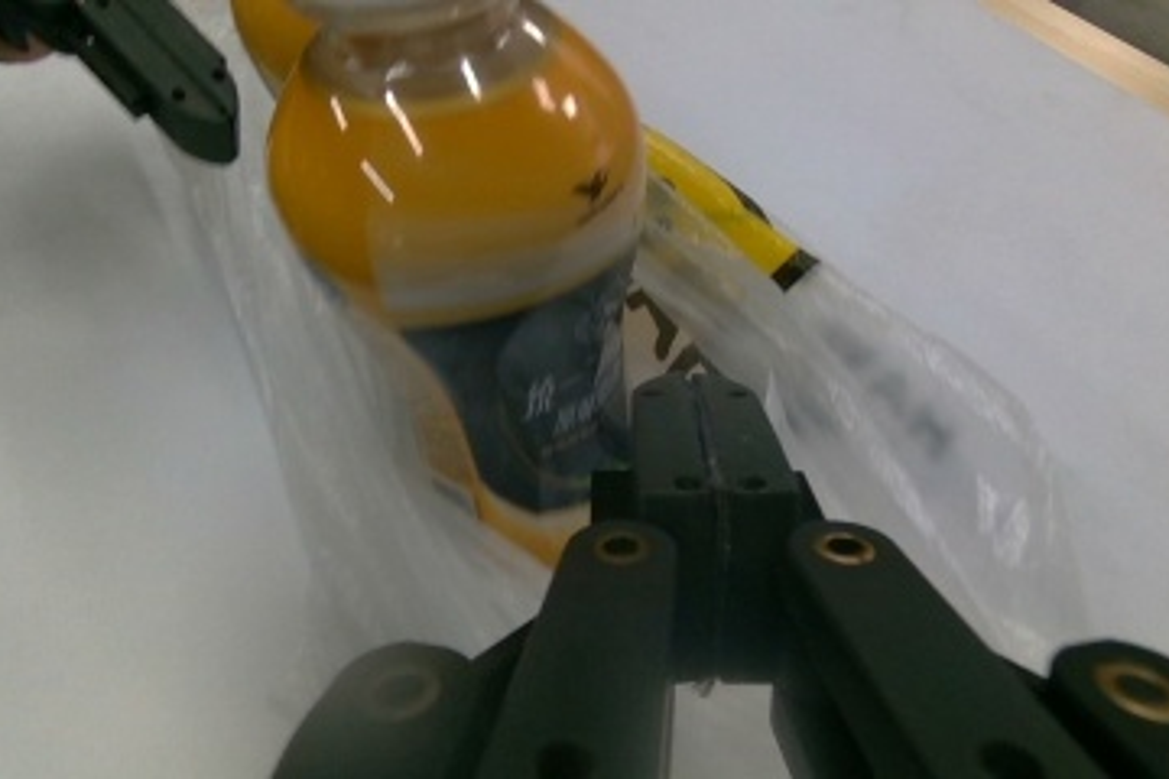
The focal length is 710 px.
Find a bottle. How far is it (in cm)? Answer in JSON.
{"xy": [456, 157], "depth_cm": 9.3}
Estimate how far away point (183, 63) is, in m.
0.183
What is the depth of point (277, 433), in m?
0.220
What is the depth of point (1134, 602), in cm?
18.7
